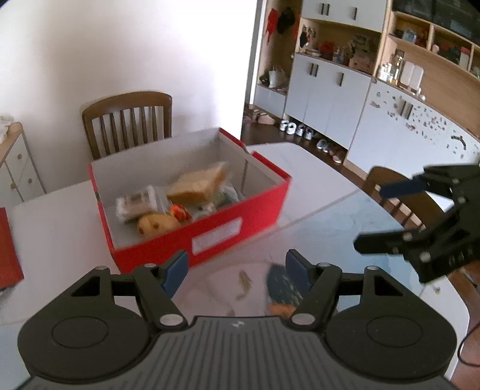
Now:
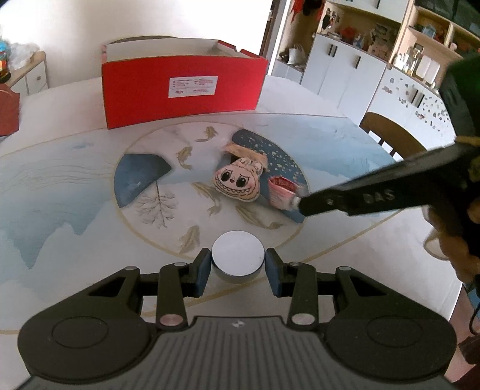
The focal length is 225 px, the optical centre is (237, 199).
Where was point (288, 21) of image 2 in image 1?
[264, 42]
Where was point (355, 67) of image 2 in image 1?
[339, 85]
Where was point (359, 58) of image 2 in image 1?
[343, 75]
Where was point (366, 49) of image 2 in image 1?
[347, 64]
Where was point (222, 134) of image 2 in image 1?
[257, 281]
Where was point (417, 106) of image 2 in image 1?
[407, 118]
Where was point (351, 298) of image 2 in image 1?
on the gripper
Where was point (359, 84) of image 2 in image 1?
[346, 102]
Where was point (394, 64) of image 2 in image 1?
[379, 77]
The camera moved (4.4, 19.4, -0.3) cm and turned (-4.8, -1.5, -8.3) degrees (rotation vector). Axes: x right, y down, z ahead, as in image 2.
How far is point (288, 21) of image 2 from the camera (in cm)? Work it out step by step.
Match in image 1: (264, 42)
Lens distortion: too large to triangulate
Depth by eye ≈ 222.3 cm
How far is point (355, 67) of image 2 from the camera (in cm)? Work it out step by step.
Match in image 1: (339, 85)
Lens distortion: too large to triangulate
Depth by eye ≈ 168.5 cm
